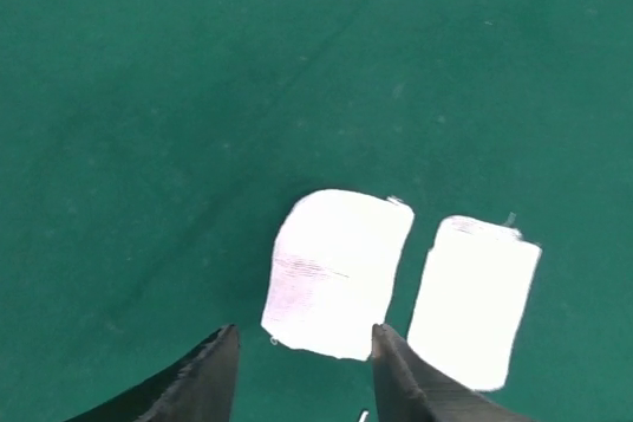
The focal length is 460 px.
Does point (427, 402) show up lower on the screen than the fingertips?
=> Yes.
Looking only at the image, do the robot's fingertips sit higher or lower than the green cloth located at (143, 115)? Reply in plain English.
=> In the image, the robot's fingertips appear lower than the green cloth located at (143, 115).
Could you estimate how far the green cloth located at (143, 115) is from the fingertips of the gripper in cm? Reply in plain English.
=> 9.0 centimetres away.
